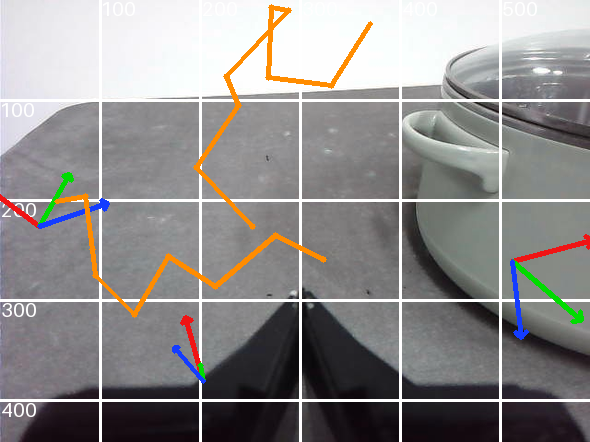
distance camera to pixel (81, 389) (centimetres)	24.5
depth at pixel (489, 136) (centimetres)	22.7
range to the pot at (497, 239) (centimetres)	23.9
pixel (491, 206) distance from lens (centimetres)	23.6
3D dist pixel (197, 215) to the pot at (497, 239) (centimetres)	27.1
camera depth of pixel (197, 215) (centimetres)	40.5
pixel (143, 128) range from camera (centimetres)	61.6
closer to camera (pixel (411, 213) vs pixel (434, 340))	pixel (434, 340)
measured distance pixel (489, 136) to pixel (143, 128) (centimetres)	52.1
